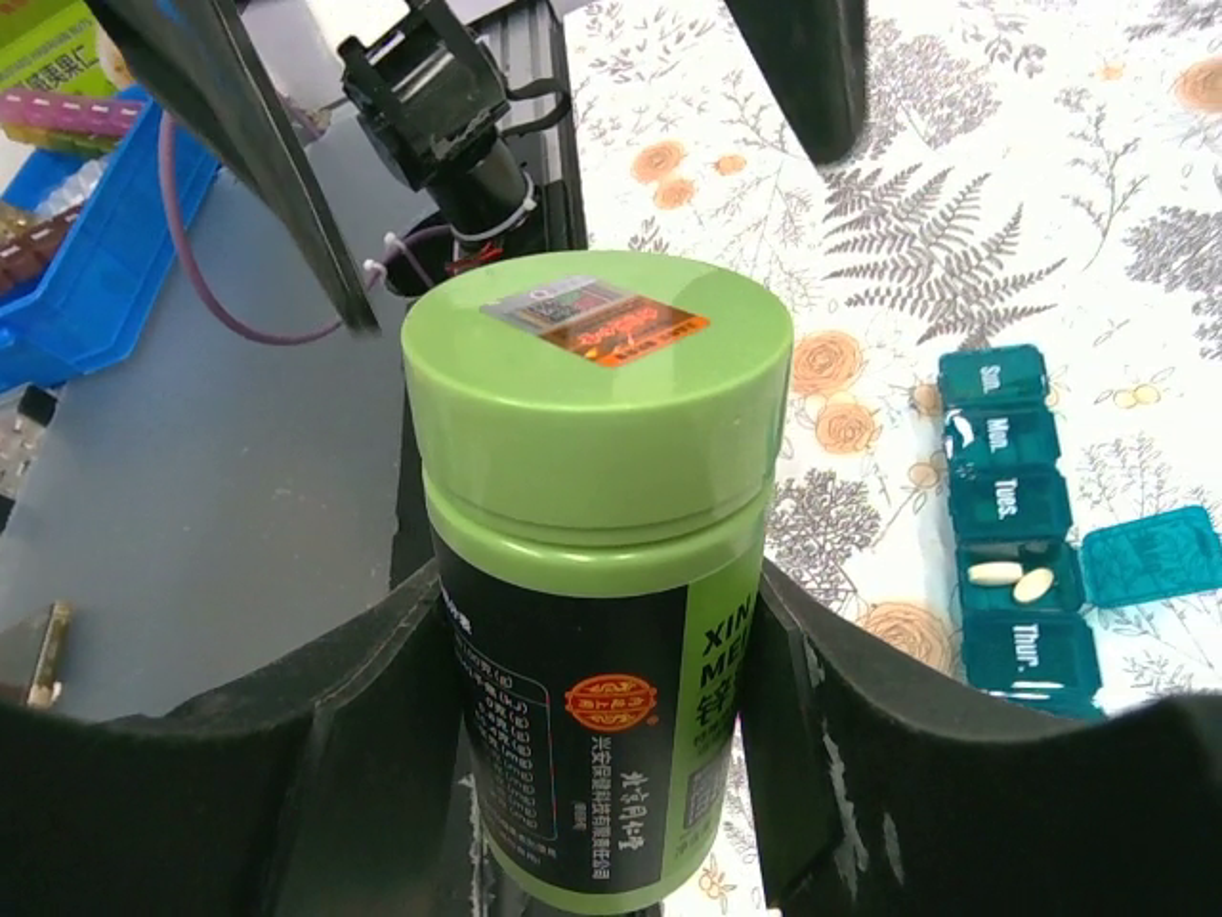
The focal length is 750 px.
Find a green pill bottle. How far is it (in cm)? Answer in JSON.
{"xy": [596, 392], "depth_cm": 7.8}
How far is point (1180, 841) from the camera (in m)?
0.037
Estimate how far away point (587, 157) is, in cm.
53.5
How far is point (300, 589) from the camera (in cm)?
42.9
